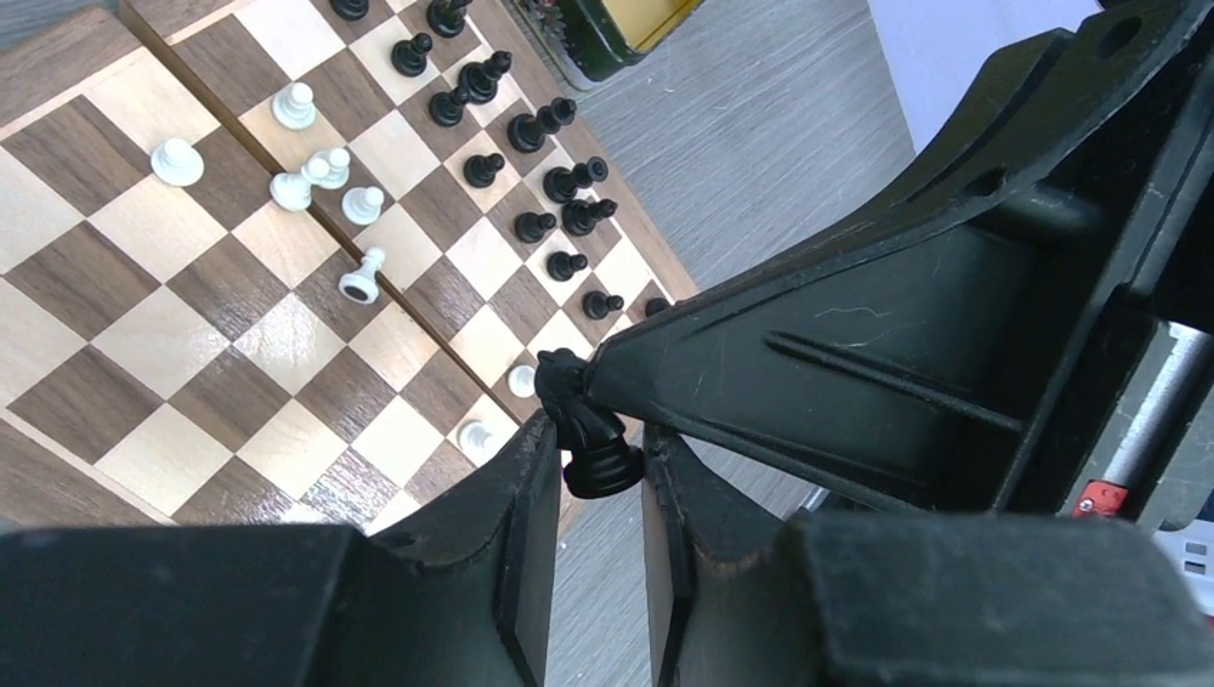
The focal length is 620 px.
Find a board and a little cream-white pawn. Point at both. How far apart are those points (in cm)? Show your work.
Board: pixel (221, 397), depth ≈ 23.5 cm
Little cream-white pawn: pixel (292, 106), depth ≈ 23.8 cm
Difference in the image plane ≈ 11.5 cm
Depth difference = 23.8 - 23.5 = 0.3 cm
Distance = √(difference in the image plane² + depth difference²) = √(11.5² + 0.3²) = 11.5 cm
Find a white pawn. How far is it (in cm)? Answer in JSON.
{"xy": [175, 158], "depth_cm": 21.6}
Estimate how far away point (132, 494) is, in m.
0.219
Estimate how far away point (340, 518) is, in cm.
26.0
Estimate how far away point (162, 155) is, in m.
0.218
